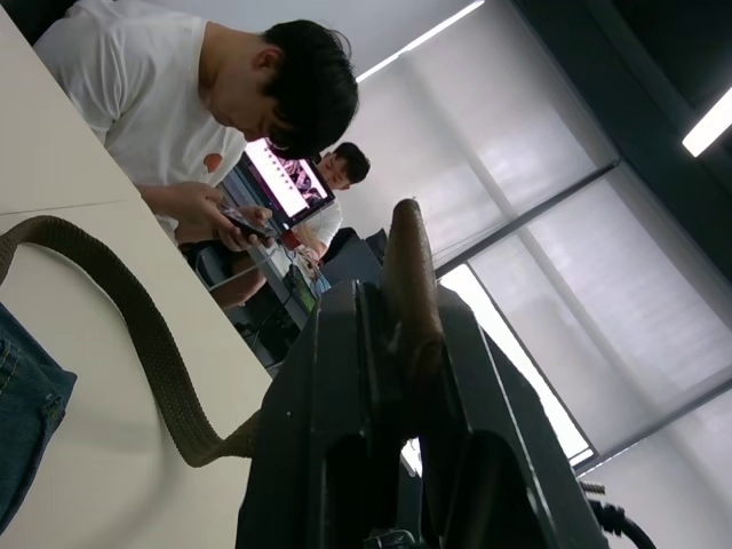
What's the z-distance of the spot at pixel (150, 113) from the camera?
801 mm

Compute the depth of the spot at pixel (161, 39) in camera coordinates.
778 mm

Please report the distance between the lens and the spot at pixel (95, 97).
729 mm

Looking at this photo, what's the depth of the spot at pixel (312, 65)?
799 mm

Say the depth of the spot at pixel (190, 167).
913 mm

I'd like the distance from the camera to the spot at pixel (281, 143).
864 mm

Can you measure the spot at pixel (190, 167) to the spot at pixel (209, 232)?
142 mm

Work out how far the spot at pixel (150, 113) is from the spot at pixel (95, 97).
91 mm

